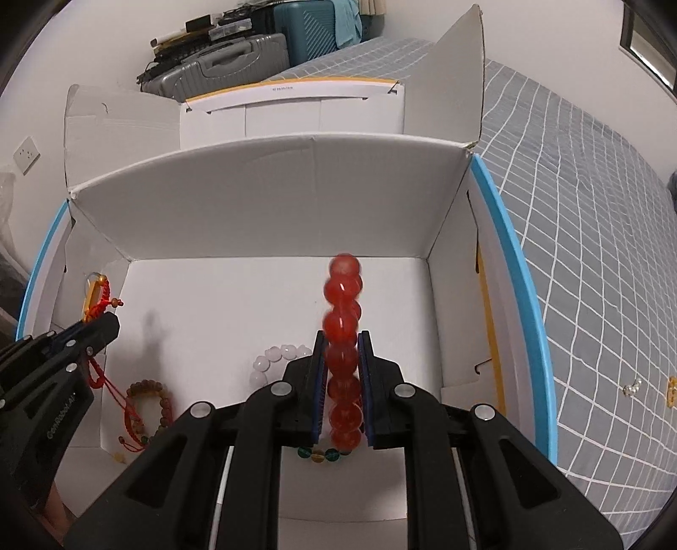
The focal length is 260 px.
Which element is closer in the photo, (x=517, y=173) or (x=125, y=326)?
(x=125, y=326)

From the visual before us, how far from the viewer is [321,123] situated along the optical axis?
1.041 feet

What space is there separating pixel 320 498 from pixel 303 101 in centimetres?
43.9

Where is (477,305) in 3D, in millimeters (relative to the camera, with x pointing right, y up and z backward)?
(72, -17, -130)

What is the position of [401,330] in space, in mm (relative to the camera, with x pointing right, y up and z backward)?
(44, -43, -198)

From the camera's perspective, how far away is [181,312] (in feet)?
0.66

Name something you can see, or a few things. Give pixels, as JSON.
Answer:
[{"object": "grid-patterned grey bedspread", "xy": [593, 212]}]

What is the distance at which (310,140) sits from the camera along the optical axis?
129mm

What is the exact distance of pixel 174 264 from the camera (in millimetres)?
226

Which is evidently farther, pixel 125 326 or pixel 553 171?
pixel 553 171

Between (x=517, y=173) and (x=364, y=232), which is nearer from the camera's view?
(x=364, y=232)

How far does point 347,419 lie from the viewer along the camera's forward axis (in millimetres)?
91

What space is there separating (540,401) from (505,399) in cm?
2.4

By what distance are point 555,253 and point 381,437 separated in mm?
323

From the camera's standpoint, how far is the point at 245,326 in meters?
0.20

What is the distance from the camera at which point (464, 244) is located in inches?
5.74

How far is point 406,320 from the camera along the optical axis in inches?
7.93

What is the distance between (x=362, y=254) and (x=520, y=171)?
1.108 ft
